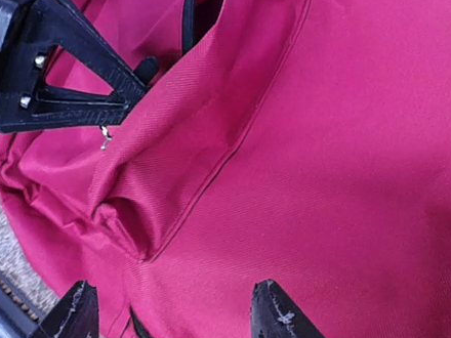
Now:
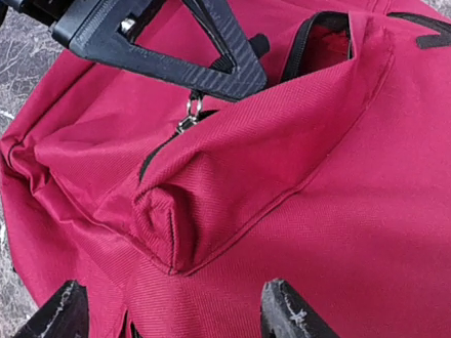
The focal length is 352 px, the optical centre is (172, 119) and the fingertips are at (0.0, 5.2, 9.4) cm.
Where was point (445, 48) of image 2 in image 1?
out of view
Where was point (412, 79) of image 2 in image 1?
out of view
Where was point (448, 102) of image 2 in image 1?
[374, 10]
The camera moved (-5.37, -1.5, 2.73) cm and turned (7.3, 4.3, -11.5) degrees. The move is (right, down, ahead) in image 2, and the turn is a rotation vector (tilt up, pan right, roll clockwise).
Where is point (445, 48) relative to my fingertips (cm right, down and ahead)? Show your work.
In image 1: out of view, so can't triangulate
Estimated depth: about 19.4 cm
Right of the camera: about 19.4 cm
Down from the camera: about -5.0 cm
From the fingertips = (right, down, depth) - fingertips = (19.4, -5.0, 19.4) - (0.0, 5.2, 9.4) = (19.4, -10.2, 10.0) cm
If I closed now, would that point be between the fingertips? no
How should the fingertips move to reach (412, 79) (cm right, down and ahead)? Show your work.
In image 1: out of view, so can't triangulate
Estimated depth: about 19.2 cm
Right of the camera: about 15.7 cm
Down from the camera: about -2.6 cm
From the fingertips = (right, down, depth) - fingertips = (15.7, -2.6, 19.2) - (0.0, 5.2, 9.4) = (15.7, -7.8, 9.8) cm
If I closed now, would that point be between the fingertips? no
